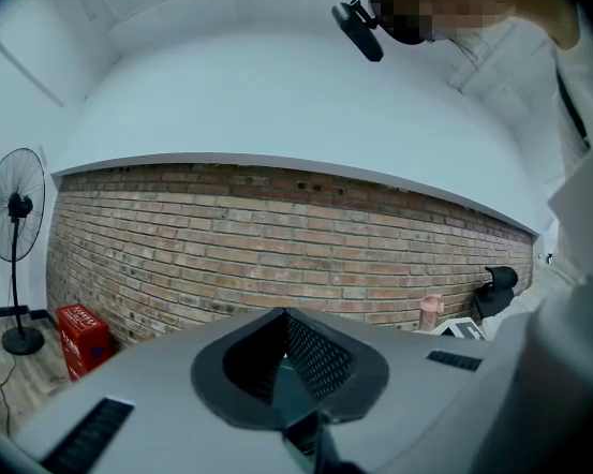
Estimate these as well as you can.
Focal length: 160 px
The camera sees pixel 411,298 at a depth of 0.744 m.
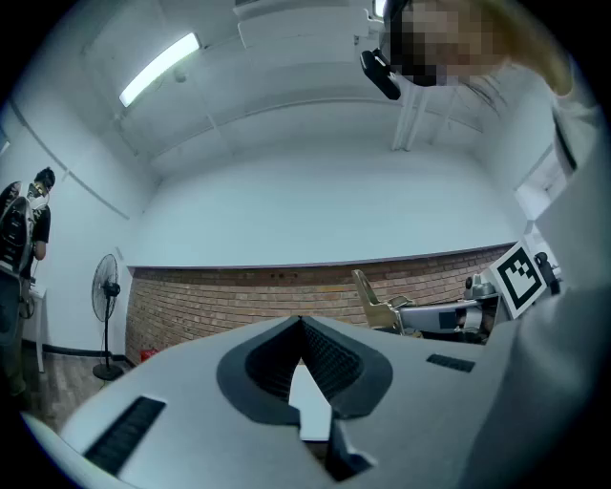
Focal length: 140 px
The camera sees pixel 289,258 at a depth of 1.082 m.
